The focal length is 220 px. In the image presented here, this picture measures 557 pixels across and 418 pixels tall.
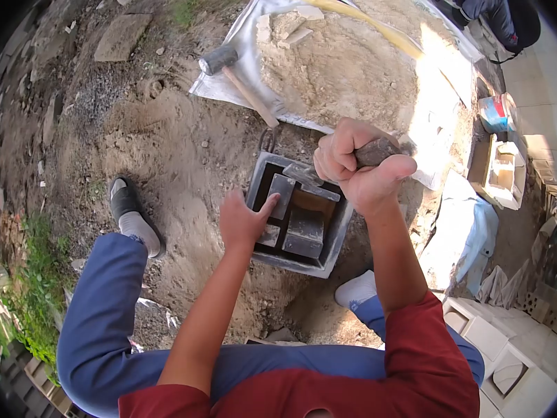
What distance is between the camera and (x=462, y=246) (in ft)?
2.18

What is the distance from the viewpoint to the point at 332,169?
0.19m

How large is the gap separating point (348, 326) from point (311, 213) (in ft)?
1.57

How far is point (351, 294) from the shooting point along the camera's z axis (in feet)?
1.85

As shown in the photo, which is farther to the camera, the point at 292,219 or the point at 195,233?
the point at 195,233

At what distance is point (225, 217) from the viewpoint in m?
0.46

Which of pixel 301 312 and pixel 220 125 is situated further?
pixel 301 312

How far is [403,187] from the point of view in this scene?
0.62 meters

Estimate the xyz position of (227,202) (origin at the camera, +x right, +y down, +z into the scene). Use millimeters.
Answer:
(-113, -14, 465)

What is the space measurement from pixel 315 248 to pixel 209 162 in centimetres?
36.3

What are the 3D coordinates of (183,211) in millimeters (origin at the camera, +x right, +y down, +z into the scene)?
(-279, 6, 584)

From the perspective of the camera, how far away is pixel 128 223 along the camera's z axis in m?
0.48

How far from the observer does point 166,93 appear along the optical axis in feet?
1.66

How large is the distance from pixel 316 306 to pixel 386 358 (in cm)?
43.7

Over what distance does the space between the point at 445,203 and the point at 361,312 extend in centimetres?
52.9

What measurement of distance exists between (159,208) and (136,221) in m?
0.10

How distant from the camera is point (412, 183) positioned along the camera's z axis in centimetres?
61.8

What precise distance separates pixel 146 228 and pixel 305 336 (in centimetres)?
63.3

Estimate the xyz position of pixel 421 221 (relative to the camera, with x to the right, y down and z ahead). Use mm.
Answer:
(511, 40, 641)

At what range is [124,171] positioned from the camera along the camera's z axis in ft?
1.75
